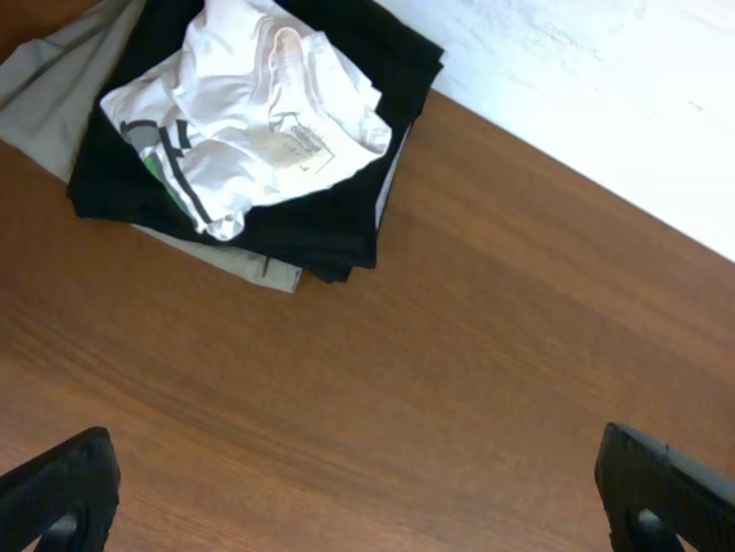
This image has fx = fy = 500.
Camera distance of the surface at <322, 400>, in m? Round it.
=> About 0.44m.
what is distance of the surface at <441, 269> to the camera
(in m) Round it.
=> About 0.50m.
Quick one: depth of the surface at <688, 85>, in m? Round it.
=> About 0.43m.
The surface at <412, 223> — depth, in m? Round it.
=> About 0.51m.
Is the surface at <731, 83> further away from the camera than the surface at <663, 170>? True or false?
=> False.
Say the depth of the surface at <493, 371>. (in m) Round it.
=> About 0.49m.
